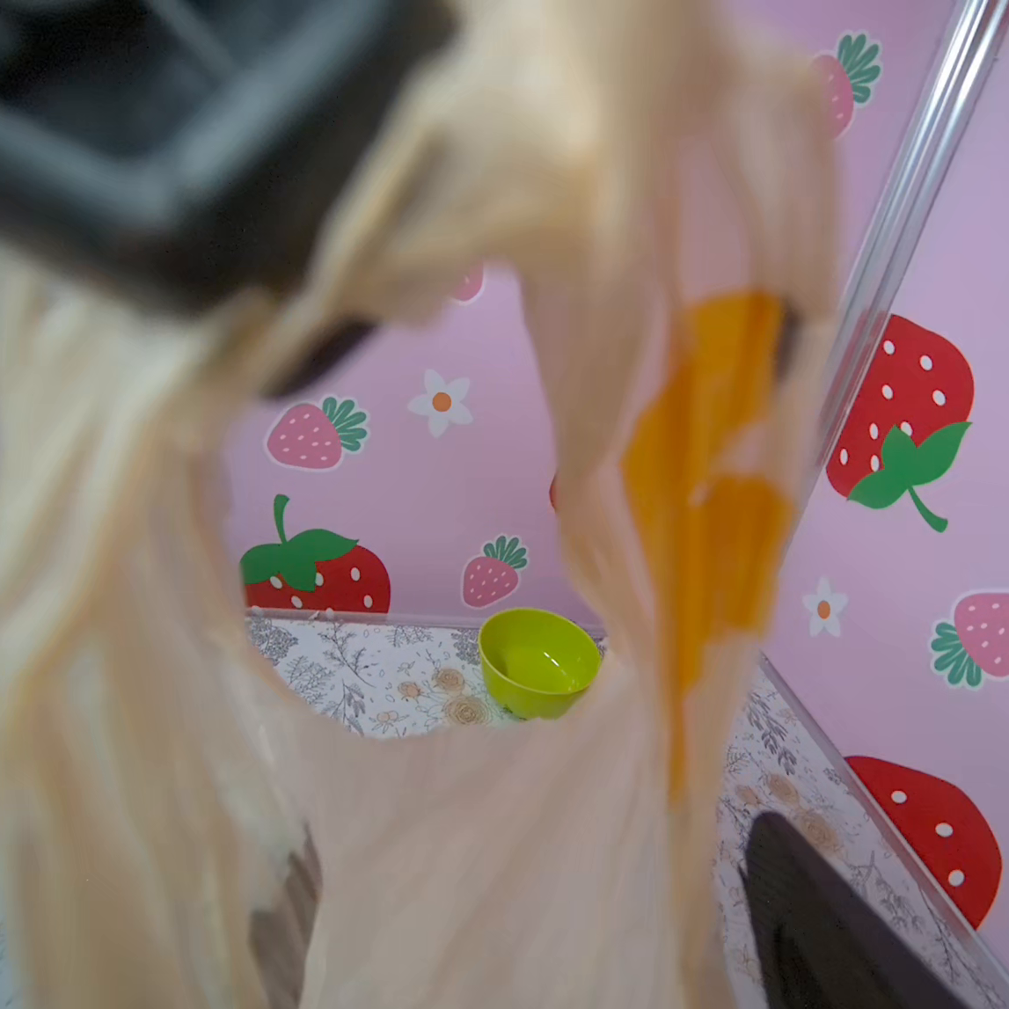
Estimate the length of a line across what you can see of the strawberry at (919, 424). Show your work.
Real span ≈ 11.2 cm
Edge pixels: (855, 400), (961, 440)
Span in the image = √((961 − 855)² + (440 − 400)²) = 113 px
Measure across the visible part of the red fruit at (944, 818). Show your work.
Real span ≈ 6.6 cm
Edge pixels: (910, 844), (970, 799)
Span in the image = √((970 − 910)² + (844 − 799)²) = 75 px
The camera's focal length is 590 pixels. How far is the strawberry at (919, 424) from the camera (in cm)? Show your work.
Depth = focal length × real span / span in the image = 590 × 11.2 / 113 = 58.5 cm
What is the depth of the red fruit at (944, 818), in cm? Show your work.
Depth = focal length × real span / span in the image = 590 × 6.6 / 75 = 51.9 cm
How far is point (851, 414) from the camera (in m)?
0.634
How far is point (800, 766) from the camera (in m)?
0.550
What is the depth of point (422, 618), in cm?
68.2
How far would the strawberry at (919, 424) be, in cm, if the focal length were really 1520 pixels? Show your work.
Depth = focal length × real span / span in the image = 1520 × 11.2 / 113 = 150.7 cm
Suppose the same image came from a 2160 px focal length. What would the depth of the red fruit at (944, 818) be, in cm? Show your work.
Depth = focal length × real span / span in the image = 2160 × 6.6 / 75 = 190.1 cm
